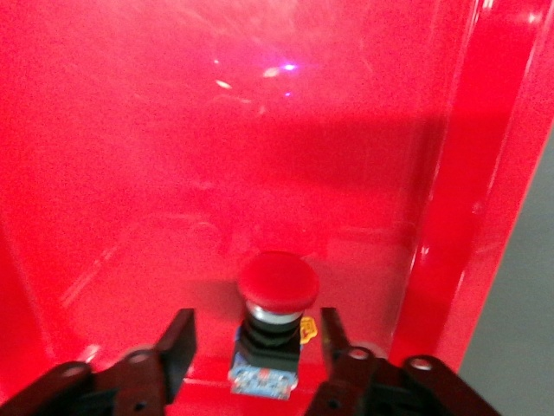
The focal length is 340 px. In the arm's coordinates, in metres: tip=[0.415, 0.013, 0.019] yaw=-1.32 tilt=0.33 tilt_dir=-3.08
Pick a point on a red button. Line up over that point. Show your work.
Red button: pixel (278, 282)
Spot straight below the gripper: (259, 334)
Error right in the image: about 0.010 m
Error up in the image: about 0.026 m
Image right, in the arm's axes = (cos(yaw), sin(yaw)) = (cos(-1.32), sin(-1.32)) = (0.248, -0.969)
Image up, in the arm's axes = (-sin(yaw), cos(yaw)) = (0.969, 0.248)
Move = error right * image right + error up * image up = 0.010 * (0.248, -0.969) + 0.026 * (0.969, 0.248) = (0.028, -0.003) m
Goal = tip + move = (0.415, 0.013) + (0.028, -0.003) = (0.443, 0.010) m
Length of the move = sqrt(0.028^2 + (-0.003)^2) = 0.028 m
Lined up before moving (within 0.02 m)? 0.028 >= 0.02, so no
